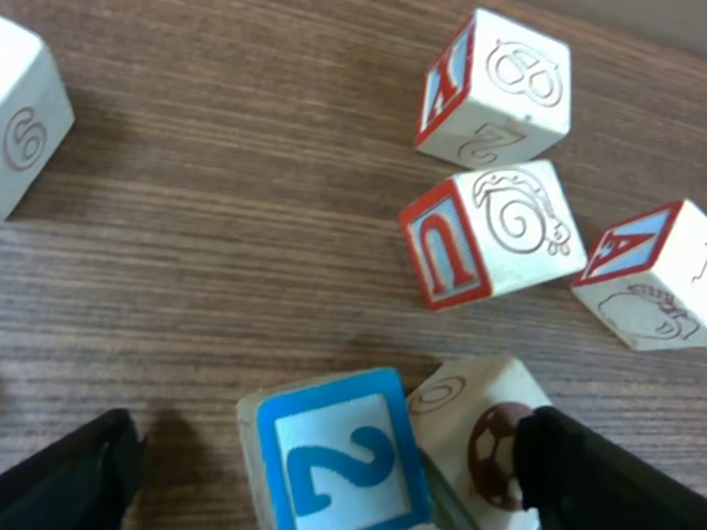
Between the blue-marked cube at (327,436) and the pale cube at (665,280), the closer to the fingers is the blue-marked cube.
